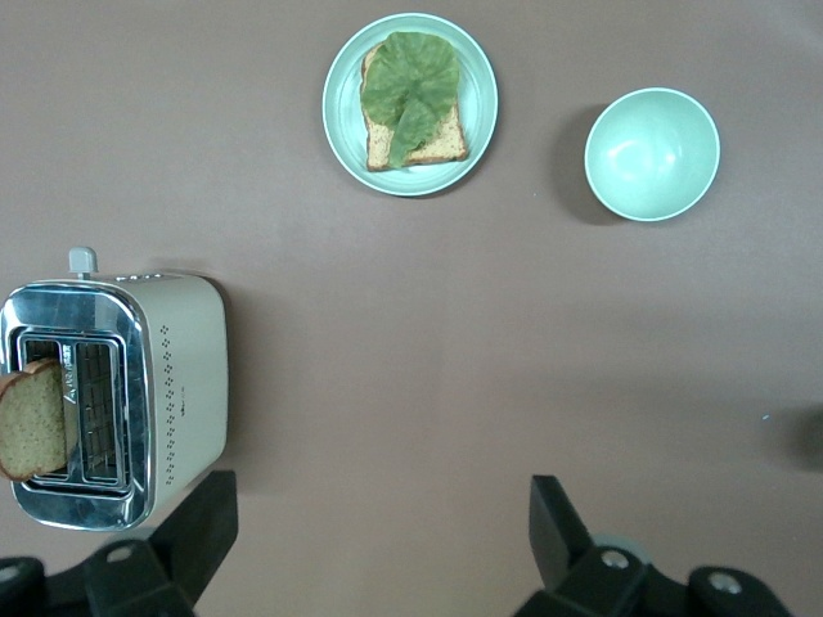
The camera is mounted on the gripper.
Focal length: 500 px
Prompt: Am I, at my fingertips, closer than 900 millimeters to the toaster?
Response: Yes.

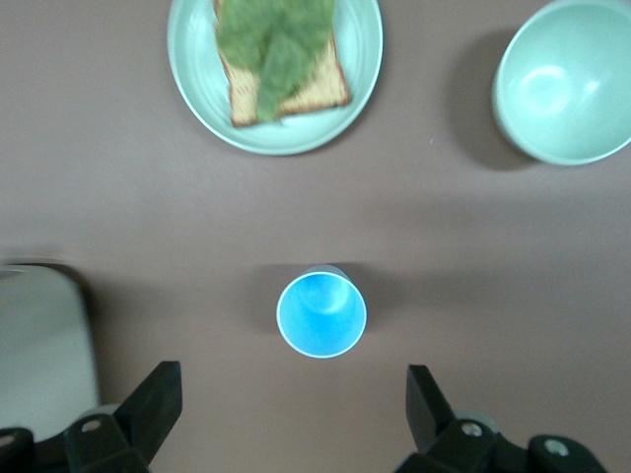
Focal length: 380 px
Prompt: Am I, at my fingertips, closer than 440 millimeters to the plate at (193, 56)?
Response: Yes.

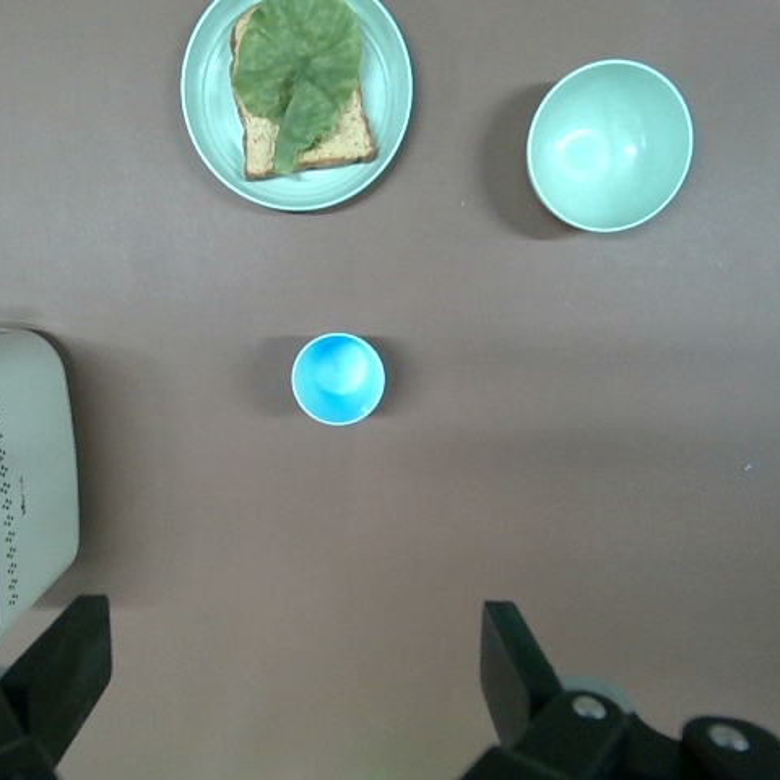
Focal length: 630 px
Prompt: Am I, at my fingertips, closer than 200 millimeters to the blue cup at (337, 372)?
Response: No.

